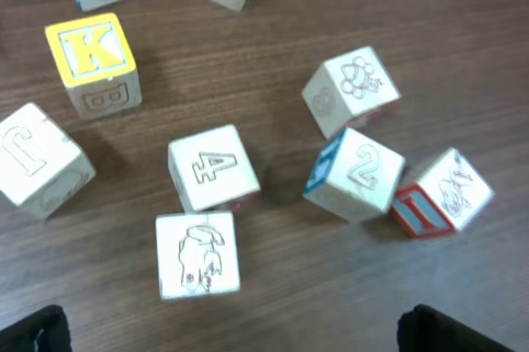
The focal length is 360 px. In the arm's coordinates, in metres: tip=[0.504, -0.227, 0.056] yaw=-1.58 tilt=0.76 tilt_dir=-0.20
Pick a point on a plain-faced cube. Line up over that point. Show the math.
Plain-faced cube: pixel (353, 180)
Going straight down, the gripper lands at: (210, 315)
Gap right in the image ~ 0.057 m
Gap up in the image ~ 0.058 m
Image right, in the arm's axes = (cos(yaw), sin(yaw)) = (cos(-1.58), sin(-1.58)) = (-0.009, -1.000)
Image up, in the arm's axes = (-sin(yaw), cos(yaw)) = (1.000, -0.009)
Move = gap right * image right + gap up * image up = 0.057 * (-0.009, -1.000) + 0.058 * (1.000, -0.009) = (0.057, -0.058) m
New position = tip + move = (0.504, -0.227) + (0.057, -0.058) = (0.561, -0.285) m
Distance to move = sqrt(0.057**2 + (-0.058)**2) = 0.081 m
Already lined up (within 0.02 m)? 0.081 >= 0.02, so no
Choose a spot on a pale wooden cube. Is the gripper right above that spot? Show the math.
Pale wooden cube: pixel (351, 88)
Going straight down, the gripper lands at: (210, 315)
Gap right in the image ~ 0.059 m
Gap up in the image ~ 0.103 m
Image right, in the arm's axes = (cos(yaw), sin(yaw)) = (cos(-1.58), sin(-1.58)) = (-0.009, -1.000)
Image up, in the arm's axes = (-sin(yaw), cos(yaw)) = (1.000, -0.009)
Move = gap right * image right + gap up * image up = 0.059 * (-0.009, -1.000) + 0.103 * (1.000, -0.009) = (0.102, -0.060) m
New position = tip + move = (0.504, -0.227) + (0.102, -0.060) = (0.606, -0.287) m
Distance to move = sqrt(0.102**2 + (-0.060)**2) = 0.118 m
Lined up (within 0.02 m)? 0.118 >= 0.02, so no
